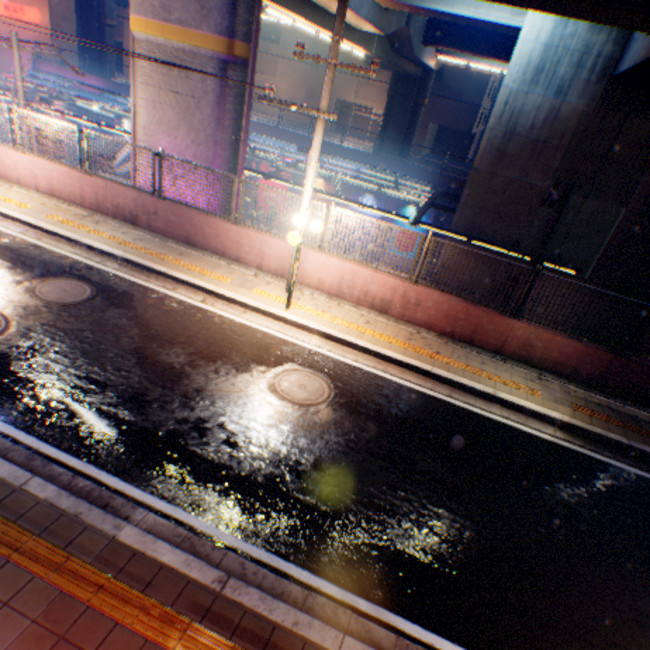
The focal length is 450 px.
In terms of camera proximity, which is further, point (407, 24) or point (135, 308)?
point (407, 24)

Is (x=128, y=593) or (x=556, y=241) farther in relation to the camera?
(x=556, y=241)

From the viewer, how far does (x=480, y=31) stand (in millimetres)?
28037

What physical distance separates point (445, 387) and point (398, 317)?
265cm

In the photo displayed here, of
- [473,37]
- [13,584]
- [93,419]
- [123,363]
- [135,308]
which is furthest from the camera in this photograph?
[473,37]

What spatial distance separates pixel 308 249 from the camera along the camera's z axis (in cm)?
1209

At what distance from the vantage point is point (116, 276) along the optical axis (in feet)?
36.3

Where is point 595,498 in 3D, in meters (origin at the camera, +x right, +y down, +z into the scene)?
(4.68, 3.03, 7.55)

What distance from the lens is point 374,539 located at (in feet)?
19.1

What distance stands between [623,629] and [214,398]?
22.0ft

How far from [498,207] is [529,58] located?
5.38 m

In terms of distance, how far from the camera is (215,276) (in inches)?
464

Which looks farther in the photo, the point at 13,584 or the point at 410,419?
the point at 410,419

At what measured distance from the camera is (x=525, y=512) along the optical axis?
6.88m

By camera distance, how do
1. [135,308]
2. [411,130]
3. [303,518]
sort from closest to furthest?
[303,518], [135,308], [411,130]

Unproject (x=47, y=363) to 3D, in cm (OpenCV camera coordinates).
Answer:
(-476, 70, 761)

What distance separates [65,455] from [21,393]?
1.61 m

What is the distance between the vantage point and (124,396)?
730 cm

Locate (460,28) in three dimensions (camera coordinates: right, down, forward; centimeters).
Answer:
(788, -1699, 2833)

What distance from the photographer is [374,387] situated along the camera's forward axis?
9158 mm

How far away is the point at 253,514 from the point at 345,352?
4976mm

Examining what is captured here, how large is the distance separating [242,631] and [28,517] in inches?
108

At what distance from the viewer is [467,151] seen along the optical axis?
5663 centimetres
